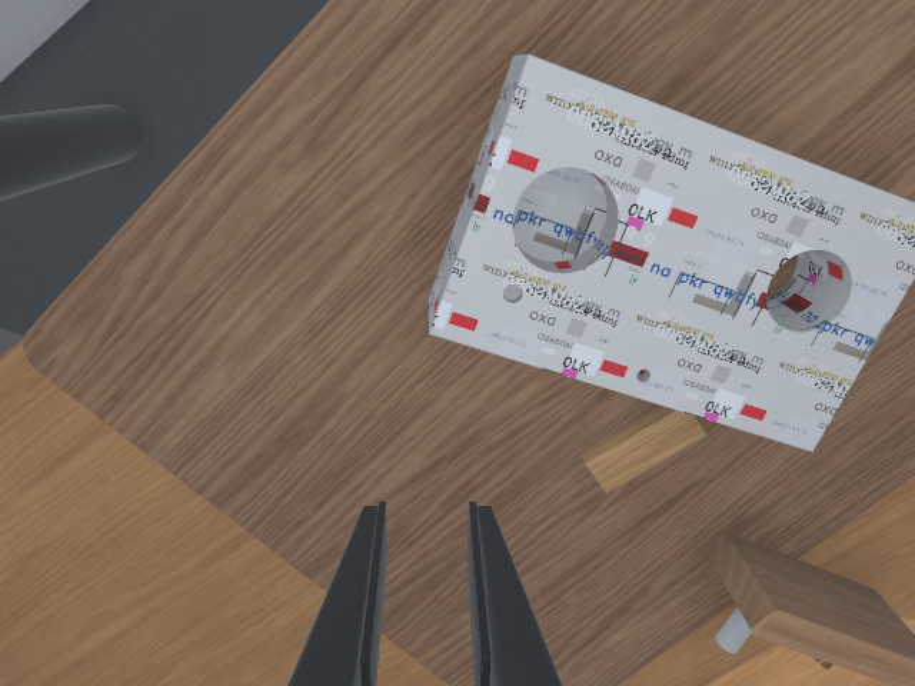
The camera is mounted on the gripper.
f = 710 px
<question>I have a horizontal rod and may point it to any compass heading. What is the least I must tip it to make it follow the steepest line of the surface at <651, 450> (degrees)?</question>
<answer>0°</answer>
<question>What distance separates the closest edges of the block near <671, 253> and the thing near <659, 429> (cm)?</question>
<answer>0.8 cm</answer>
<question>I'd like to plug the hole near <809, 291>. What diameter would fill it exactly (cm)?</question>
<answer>4.0 cm</answer>
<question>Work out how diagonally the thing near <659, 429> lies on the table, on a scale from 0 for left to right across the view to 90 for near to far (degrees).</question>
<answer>34°</answer>
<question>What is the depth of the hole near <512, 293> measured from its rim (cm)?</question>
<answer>0.5 cm</answer>
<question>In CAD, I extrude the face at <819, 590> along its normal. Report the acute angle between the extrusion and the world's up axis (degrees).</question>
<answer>90°</answer>
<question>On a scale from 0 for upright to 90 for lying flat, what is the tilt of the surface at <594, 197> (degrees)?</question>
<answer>90°</answer>
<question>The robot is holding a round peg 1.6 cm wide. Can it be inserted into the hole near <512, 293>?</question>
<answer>no</answer>
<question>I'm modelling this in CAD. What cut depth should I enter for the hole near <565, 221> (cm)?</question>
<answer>2.0 cm</answer>
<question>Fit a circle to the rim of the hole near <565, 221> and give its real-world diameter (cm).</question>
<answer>4.7 cm</answer>
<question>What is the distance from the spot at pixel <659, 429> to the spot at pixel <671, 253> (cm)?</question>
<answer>11.7 cm</answer>
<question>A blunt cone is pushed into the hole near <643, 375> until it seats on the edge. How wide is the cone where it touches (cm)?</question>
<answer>0.6 cm</answer>
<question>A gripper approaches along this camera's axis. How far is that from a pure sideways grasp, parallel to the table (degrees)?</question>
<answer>69°</answer>
